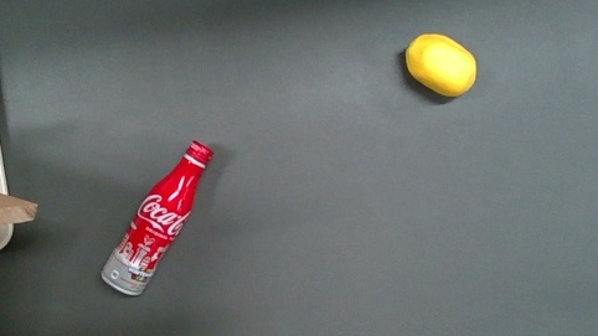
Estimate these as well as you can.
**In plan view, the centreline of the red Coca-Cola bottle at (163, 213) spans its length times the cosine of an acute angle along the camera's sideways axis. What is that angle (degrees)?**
58 deg

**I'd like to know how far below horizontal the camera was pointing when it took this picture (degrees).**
87 deg

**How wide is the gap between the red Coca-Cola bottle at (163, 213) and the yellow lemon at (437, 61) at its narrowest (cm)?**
24 centimetres

